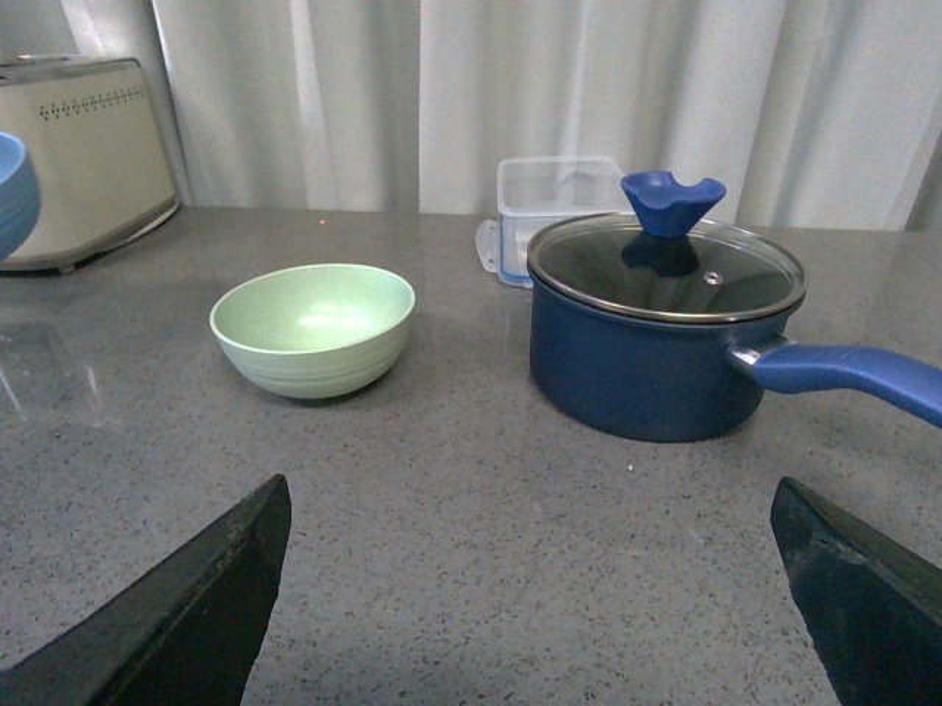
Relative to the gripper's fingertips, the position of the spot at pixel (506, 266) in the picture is higher.
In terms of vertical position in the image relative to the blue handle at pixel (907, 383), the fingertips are further down.
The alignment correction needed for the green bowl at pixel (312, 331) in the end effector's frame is 128 mm left and 132 mm down.
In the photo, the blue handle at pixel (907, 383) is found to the right of the gripper.
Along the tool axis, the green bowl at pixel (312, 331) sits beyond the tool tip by 315 mm.
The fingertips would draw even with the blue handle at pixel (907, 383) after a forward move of 129 mm.
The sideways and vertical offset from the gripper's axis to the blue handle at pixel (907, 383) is 173 mm right and 59 mm down.
